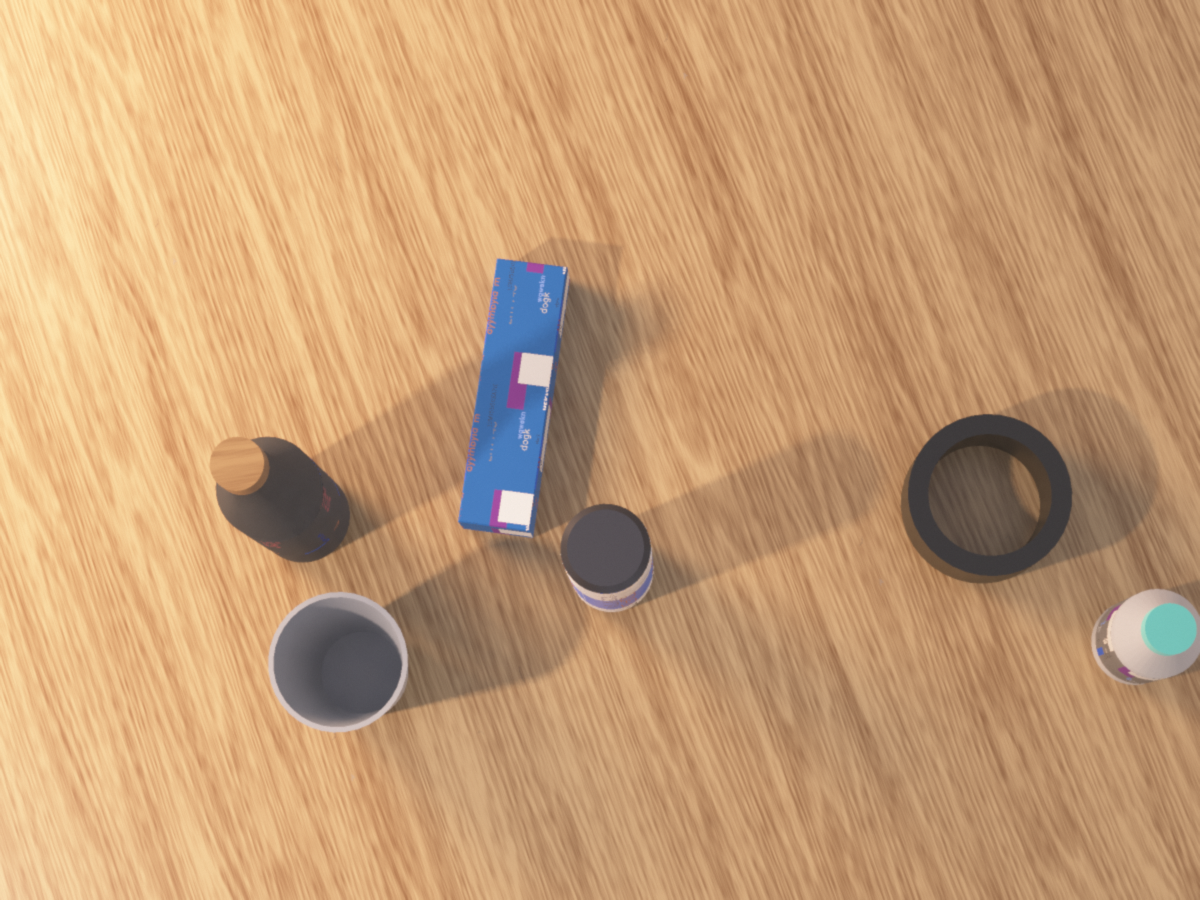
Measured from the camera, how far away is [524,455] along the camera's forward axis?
1473 millimetres

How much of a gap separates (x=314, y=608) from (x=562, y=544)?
158mm

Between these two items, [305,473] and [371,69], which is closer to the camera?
[305,473]

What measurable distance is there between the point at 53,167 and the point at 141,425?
18.5 centimetres

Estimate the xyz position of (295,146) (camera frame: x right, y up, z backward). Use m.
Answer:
(-0.201, 0.201, -1.548)

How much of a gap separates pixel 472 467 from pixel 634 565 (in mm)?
159

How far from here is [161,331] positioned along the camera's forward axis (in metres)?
1.53

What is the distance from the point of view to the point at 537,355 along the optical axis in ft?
4.87

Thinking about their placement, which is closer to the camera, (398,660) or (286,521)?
(286,521)

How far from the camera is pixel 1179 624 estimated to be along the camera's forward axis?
1.37 m

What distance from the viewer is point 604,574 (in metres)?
1.36

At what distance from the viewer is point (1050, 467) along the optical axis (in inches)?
57.09

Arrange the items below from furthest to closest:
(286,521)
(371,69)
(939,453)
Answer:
(371,69), (939,453), (286,521)

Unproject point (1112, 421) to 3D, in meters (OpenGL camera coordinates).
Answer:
(0.328, 0.018, -1.501)

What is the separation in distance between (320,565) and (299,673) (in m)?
0.09

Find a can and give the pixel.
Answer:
(608,557)

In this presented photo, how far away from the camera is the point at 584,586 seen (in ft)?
4.48

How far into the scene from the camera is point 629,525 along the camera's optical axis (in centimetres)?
136.7
